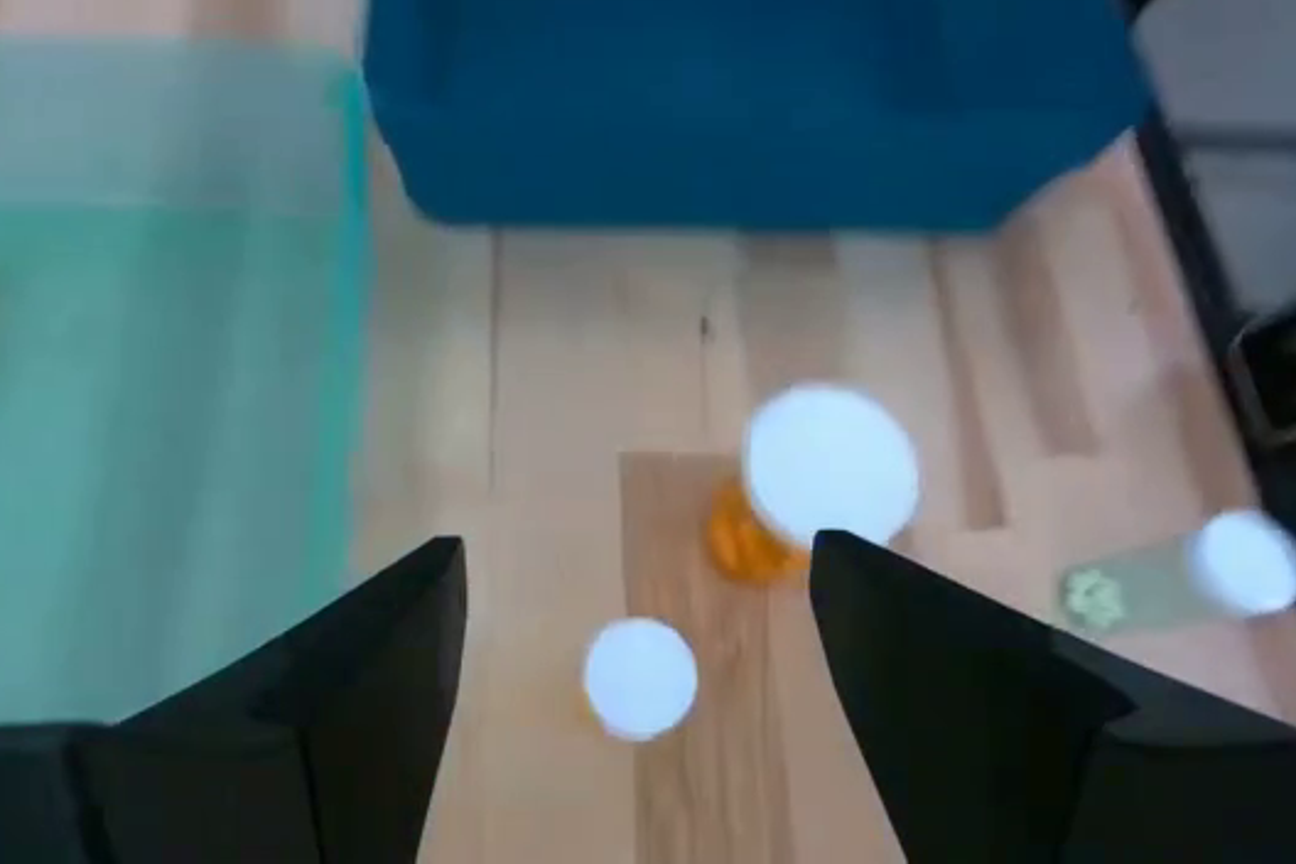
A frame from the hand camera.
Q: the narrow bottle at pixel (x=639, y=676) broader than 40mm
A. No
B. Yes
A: A. No
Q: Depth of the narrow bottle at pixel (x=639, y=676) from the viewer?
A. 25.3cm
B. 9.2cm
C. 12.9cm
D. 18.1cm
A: D. 18.1cm
